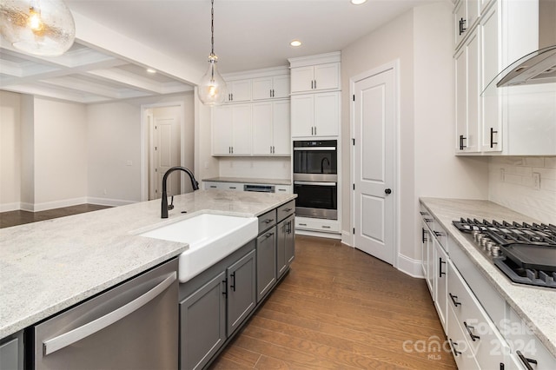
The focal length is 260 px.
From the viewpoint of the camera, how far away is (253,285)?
2025 mm

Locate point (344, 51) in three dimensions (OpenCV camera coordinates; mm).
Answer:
(1001, -2008, 3979)

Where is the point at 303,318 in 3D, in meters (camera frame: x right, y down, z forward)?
(0.21, 1.09, 2.15)

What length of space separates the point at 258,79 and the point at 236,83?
451 millimetres

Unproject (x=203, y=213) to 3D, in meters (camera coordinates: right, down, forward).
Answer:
(-0.59, 0.23, 2.11)

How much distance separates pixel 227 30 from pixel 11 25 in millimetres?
2516

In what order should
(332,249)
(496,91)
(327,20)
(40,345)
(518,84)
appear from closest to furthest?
(40,345) → (518,84) → (496,91) → (327,20) → (332,249)

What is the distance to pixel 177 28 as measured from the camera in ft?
10.9

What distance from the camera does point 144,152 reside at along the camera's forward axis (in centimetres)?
642

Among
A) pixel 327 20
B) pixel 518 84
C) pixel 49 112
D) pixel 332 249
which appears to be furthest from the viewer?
pixel 49 112

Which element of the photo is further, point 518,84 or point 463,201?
point 463,201

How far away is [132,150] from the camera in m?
6.56

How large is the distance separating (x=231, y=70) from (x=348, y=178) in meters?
2.97

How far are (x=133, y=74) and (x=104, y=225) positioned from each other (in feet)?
15.2

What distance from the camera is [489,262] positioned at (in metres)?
1.12

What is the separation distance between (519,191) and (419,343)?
1427 millimetres

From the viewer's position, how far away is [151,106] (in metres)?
6.27

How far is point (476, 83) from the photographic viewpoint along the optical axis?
2131 mm

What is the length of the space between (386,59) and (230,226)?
2785mm

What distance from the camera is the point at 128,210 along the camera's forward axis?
1.99 metres

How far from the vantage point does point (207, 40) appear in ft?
12.1

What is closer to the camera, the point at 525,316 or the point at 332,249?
the point at 525,316

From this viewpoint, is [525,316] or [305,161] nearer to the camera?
[525,316]
